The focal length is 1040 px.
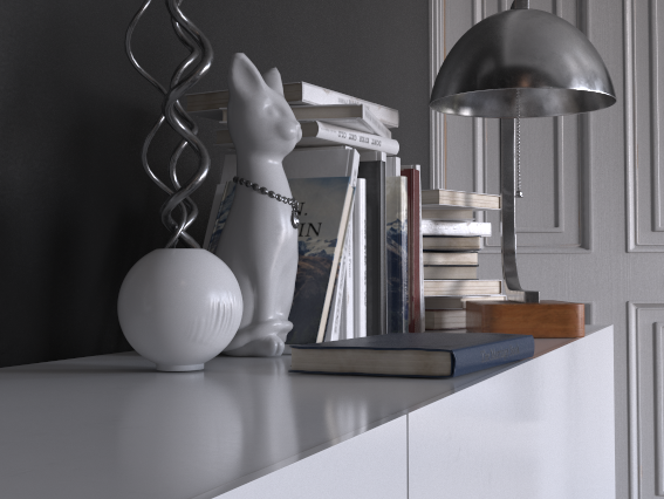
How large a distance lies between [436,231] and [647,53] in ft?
5.48

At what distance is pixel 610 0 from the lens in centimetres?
337

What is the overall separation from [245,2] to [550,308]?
85cm

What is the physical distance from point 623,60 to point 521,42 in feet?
5.93

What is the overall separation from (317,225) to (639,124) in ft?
7.21

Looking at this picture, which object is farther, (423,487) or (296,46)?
(296,46)

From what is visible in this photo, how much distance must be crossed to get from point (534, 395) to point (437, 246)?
2.64ft

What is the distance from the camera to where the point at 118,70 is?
63.4 inches

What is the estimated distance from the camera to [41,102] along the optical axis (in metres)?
1.43

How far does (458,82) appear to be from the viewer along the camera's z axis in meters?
1.72

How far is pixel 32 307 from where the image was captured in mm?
1409

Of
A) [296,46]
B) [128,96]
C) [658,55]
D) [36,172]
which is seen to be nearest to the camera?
[36,172]

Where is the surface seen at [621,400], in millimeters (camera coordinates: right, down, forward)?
(936, 487, 3329)

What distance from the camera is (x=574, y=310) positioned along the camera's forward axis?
1.70m

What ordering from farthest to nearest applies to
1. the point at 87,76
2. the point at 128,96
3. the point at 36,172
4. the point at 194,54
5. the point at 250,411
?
1. the point at 128,96
2. the point at 87,76
3. the point at 36,172
4. the point at 194,54
5. the point at 250,411

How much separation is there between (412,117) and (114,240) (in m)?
1.65

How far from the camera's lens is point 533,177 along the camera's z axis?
340 centimetres

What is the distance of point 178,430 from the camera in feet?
2.32

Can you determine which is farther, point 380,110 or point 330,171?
point 380,110

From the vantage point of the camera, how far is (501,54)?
1.69 metres

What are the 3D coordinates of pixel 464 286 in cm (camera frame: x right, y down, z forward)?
(26, 7, 201)

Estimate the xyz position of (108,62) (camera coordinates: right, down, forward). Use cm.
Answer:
(-34, -28, 158)

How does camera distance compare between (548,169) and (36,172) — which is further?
(548,169)
